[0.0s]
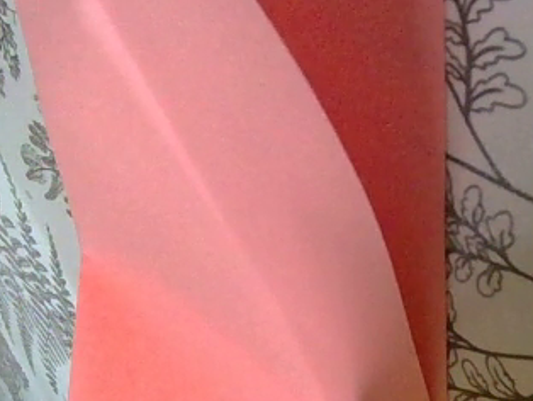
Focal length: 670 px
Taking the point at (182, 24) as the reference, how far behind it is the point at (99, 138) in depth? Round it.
About 0.04 metres further away.
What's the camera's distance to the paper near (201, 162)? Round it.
I'd say 0.10 metres.
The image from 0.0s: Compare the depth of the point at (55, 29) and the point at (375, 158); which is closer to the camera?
The point at (375, 158) is in front.
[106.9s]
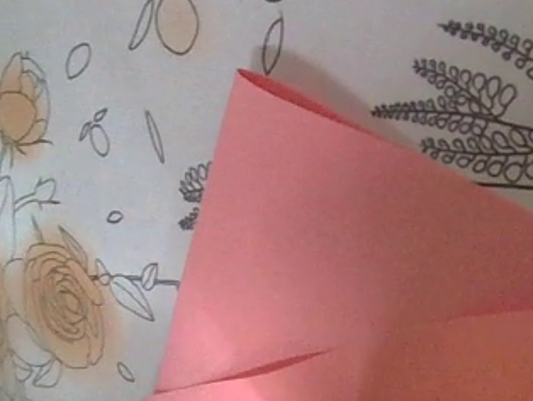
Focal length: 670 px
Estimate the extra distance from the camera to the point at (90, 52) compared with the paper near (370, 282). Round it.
My estimate is 0.03 metres.
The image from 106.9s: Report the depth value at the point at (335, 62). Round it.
The point at (335, 62) sits about 0.08 metres away.
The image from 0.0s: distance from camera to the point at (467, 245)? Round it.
Roughly 0.06 metres.
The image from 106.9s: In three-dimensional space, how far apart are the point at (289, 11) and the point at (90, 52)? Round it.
About 0.04 metres.
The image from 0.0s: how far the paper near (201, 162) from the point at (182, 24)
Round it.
Close to 0.02 metres.
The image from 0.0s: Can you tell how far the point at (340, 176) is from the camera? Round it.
Approximately 0.07 metres.
